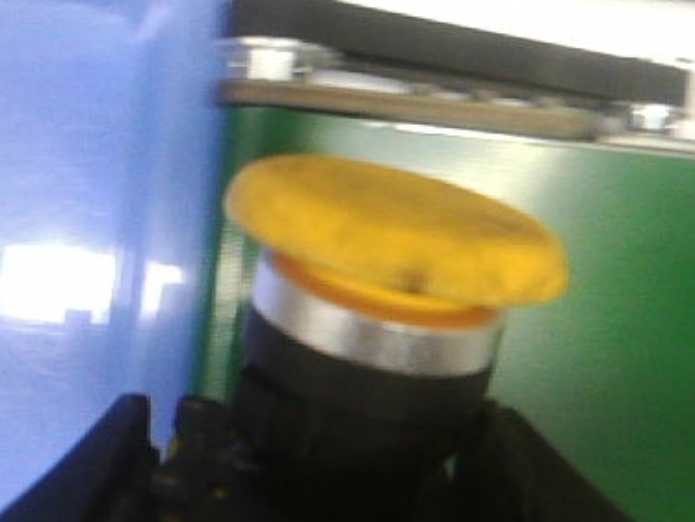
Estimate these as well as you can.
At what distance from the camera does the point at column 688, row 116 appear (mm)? 247 millimeters
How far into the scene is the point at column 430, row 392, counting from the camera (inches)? 4.1 inches
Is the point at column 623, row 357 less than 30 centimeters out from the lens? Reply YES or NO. YES
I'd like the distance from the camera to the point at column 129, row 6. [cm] 25.1 centimeters
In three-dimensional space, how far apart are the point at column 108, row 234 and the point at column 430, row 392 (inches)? 7.0 inches
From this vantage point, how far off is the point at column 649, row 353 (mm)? 208 millimeters
